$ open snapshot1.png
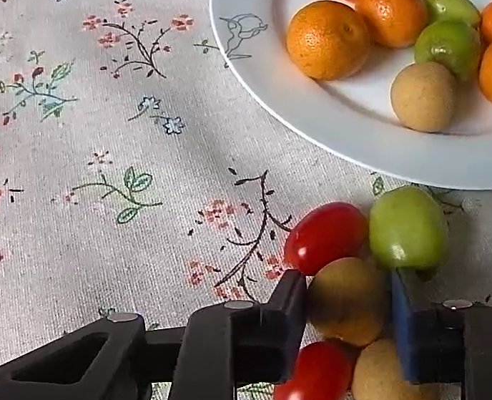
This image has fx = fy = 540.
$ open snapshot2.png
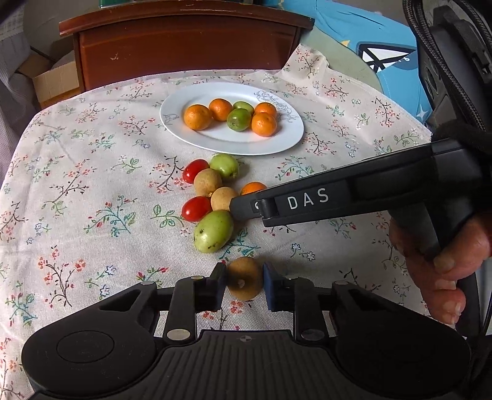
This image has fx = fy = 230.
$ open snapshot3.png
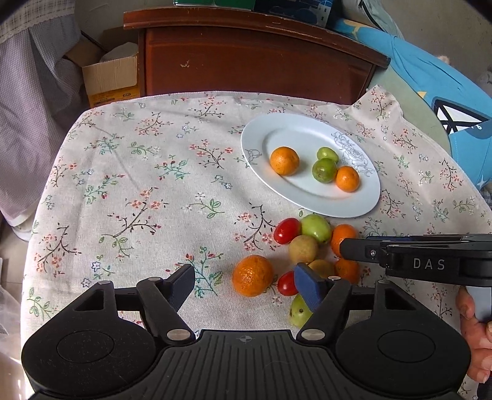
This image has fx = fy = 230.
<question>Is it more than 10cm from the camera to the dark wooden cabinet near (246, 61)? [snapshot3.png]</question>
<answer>yep</answer>
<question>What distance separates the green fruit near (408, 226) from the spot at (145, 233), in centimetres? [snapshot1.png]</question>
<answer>9.0cm</answer>
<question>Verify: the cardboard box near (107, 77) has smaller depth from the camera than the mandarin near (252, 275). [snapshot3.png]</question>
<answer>nope</answer>
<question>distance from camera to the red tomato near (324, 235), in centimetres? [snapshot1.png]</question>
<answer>17.1cm</answer>
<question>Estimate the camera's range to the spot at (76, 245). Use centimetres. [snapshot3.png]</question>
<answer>16.8cm</answer>
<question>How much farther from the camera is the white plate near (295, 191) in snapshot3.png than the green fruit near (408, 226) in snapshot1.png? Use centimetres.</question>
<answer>8.0cm</answer>
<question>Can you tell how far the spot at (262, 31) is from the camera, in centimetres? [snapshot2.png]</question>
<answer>35.4cm</answer>
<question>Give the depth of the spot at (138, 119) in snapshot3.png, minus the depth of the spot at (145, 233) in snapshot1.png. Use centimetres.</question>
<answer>11.0cm</answer>
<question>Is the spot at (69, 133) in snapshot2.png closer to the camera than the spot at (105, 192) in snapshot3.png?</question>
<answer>nope</answer>
